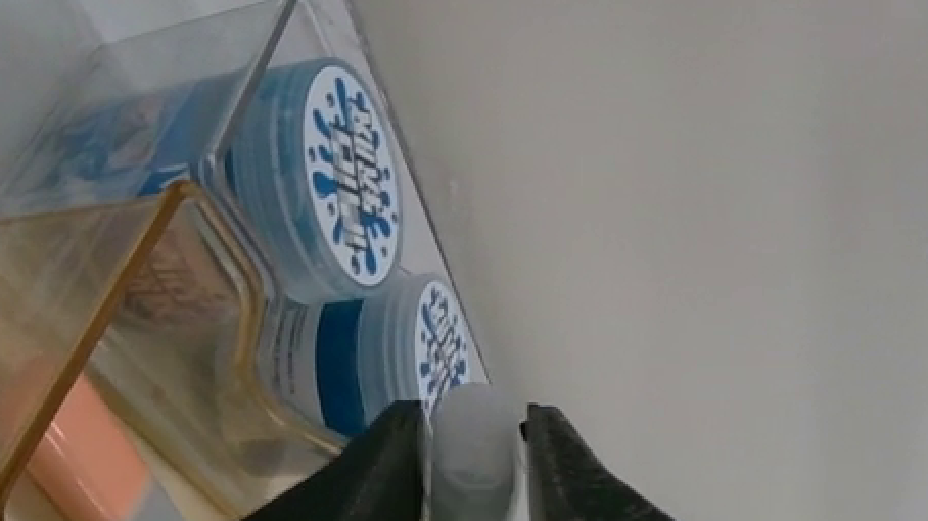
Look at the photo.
Along the approach direction, how far is the orange highlighter at (88, 470) past the fingertips, in millimeters? 13 mm in the pointing direction.
Relative to the gripper, is the orange highlighter at (88, 470) on the left? yep
